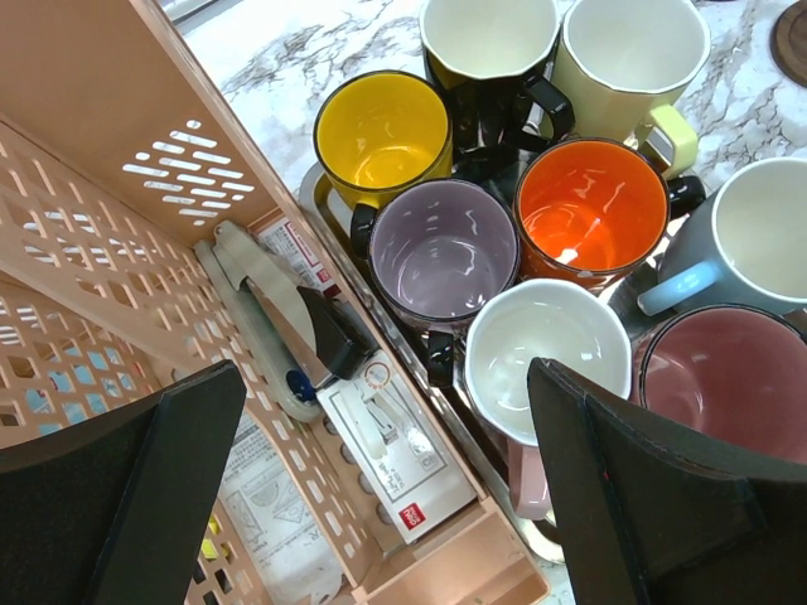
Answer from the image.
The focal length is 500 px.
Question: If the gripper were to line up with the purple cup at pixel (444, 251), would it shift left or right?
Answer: right

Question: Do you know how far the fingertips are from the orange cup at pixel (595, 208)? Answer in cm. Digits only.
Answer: 26.0

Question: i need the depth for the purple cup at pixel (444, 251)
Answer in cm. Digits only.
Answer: 36.7

